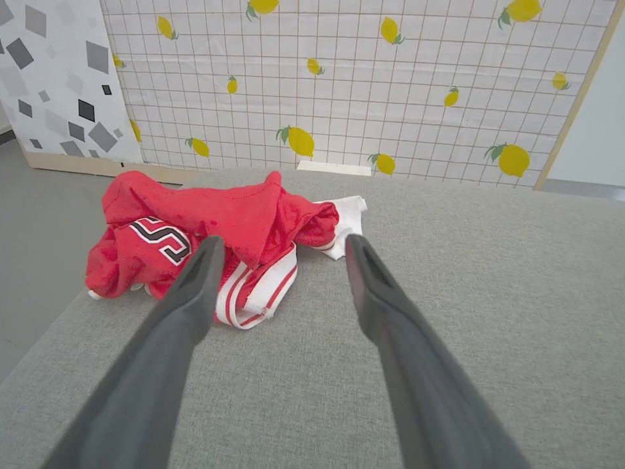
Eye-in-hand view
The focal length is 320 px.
Please tell me the depth of the point at [124, 293] as seen from the camera. Give it in cm.
about 27.8 cm
Tell me how far into the scene the point at [157, 44] sits, measured from the camera. Give it in cm.
about 85.1 cm
Answer this for the image: the point at [530, 363] closer to the camera than the point at [91, 200]? Return a boolean.
true
